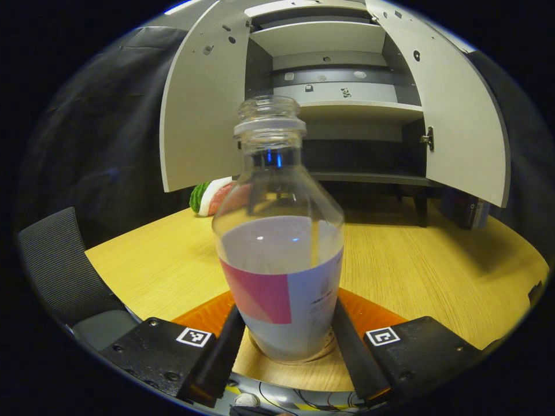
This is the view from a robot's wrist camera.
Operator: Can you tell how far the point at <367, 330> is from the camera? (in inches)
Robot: 2.9
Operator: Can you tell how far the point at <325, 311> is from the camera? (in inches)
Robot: 3.4
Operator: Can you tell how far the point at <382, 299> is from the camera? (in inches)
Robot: 7.0
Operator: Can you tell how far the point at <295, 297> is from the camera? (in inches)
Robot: 2.9
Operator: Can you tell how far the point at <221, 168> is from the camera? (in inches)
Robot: 14.7
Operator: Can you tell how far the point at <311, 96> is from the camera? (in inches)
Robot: 23.1
